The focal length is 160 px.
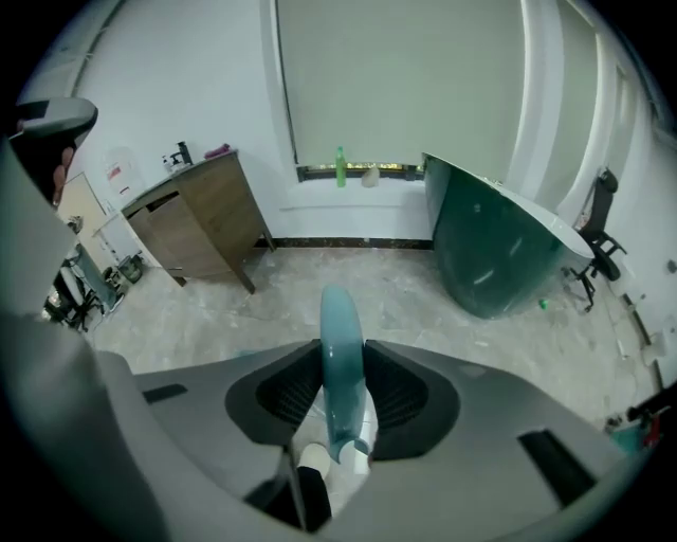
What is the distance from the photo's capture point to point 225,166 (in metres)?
0.69

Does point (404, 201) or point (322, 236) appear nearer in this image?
point (404, 201)

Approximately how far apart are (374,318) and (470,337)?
53.0 cm

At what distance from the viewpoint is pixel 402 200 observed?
92.1 centimetres

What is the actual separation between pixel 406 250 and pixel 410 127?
839 millimetres

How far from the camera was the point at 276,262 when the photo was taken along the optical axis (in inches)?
46.02

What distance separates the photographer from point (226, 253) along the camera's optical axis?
0.76 meters

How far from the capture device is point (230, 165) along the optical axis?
718 mm

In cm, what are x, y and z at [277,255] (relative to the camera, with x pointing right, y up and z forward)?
(-50.3, 9.5, 122.4)

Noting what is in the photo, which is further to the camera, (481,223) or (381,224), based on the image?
(381,224)

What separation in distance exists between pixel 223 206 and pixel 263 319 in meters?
0.66

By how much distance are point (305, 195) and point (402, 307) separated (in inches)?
35.23

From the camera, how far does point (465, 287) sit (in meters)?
0.65

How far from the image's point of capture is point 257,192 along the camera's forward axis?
949mm

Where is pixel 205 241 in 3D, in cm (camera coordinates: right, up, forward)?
(-67.0, 12.8, 65.2)

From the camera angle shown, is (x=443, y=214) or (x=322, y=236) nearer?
(x=443, y=214)

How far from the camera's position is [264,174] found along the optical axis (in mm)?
861
